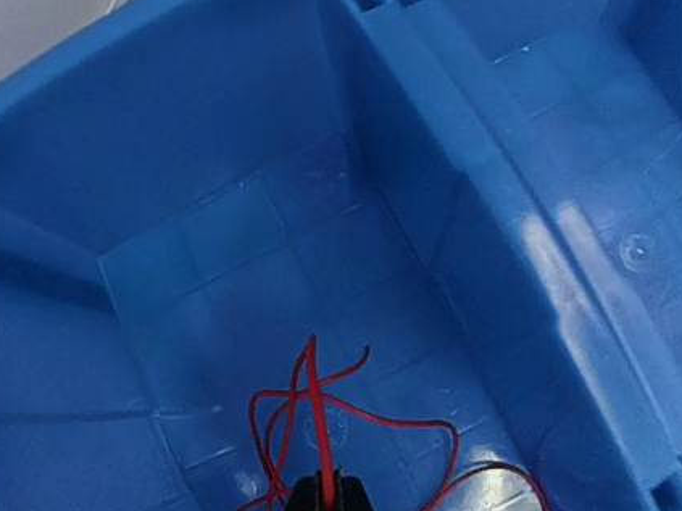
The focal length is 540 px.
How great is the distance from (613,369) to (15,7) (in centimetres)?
32.4

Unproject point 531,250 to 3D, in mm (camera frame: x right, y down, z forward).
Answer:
(39, -1, 106)

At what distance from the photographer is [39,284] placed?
0.17 m

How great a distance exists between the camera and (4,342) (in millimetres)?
140

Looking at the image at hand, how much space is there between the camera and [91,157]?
0.17 metres

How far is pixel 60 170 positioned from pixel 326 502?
139mm

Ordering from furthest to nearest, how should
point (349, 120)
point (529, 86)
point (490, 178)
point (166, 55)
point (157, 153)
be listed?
point (529, 86)
point (349, 120)
point (157, 153)
point (166, 55)
point (490, 178)

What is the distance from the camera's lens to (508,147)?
114 millimetres

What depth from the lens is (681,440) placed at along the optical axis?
0.311 feet

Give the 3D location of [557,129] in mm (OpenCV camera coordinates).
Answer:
(98, -56, 229)

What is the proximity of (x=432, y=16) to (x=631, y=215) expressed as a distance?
0.15 m

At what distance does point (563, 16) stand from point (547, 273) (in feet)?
0.59

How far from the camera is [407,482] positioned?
199mm

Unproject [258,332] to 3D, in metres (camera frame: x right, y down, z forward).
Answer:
(-0.033, 0.032, 0.219)

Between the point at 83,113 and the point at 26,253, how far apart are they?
6.0cm

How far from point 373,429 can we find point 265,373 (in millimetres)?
49

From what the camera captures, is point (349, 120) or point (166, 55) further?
point (349, 120)

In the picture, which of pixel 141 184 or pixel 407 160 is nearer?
pixel 407 160

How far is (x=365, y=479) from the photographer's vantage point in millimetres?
201

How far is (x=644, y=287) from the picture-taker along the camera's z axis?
0.21 m

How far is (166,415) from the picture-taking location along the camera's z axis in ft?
0.70

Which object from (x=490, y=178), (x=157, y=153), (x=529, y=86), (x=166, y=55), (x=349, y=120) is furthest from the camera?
(x=529, y=86)

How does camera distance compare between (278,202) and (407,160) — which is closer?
(407,160)
